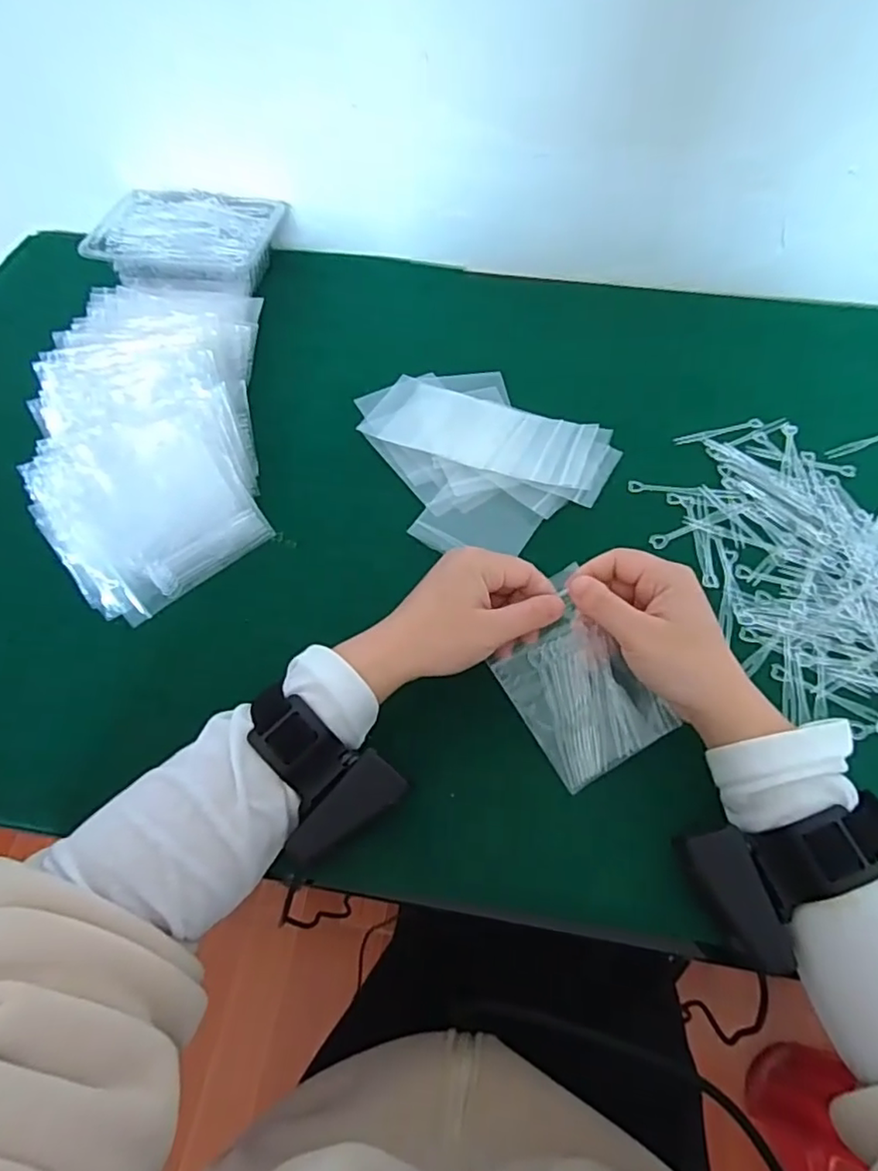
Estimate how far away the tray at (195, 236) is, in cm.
62.6
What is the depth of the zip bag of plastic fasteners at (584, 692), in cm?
37.8
